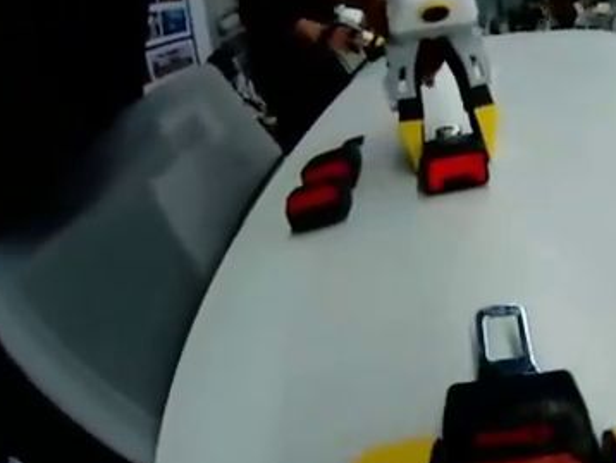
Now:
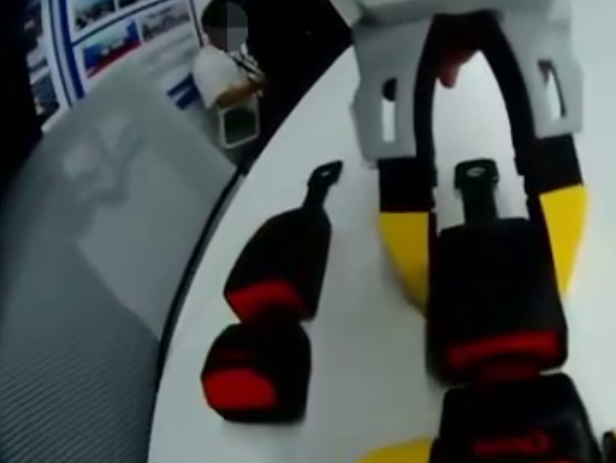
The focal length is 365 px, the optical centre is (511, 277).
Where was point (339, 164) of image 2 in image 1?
[362, 136]
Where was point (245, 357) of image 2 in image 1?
[320, 184]
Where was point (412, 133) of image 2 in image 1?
[415, 86]
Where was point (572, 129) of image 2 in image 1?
[486, 82]
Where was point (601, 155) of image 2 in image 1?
[527, 118]
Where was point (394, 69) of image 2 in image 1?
[404, 62]
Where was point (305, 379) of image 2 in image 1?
[350, 204]
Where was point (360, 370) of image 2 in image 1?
[382, 200]
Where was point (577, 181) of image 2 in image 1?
[492, 102]
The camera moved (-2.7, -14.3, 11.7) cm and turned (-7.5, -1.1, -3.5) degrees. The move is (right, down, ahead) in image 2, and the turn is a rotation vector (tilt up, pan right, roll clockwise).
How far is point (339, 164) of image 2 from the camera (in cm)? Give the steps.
In image 1: (362, 136)
Lens distortion: too large to triangulate
Depth by eye ≈ 26.0 cm
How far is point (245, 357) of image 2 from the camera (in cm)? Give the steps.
In image 1: (320, 184)
Lens distortion: too large to triangulate
Depth by eye ≈ 11.7 cm
